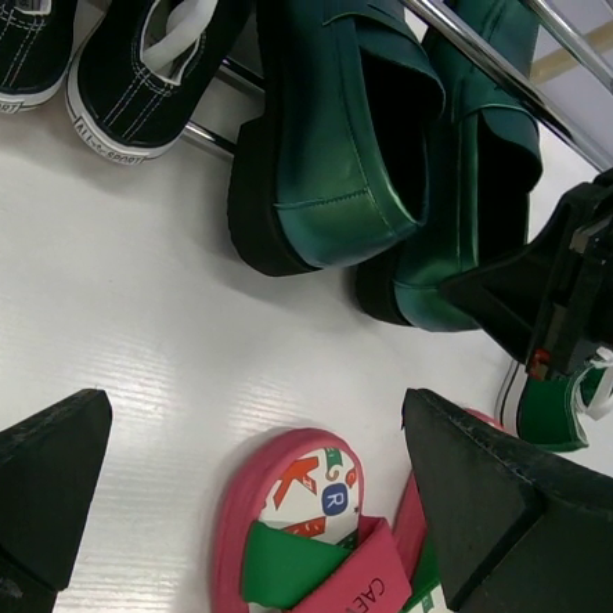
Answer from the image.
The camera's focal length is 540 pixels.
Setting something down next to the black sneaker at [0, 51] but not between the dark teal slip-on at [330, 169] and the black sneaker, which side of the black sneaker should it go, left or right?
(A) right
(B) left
B
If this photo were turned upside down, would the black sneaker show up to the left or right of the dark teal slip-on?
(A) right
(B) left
A
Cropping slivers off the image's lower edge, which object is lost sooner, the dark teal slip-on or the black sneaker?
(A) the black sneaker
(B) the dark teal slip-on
B
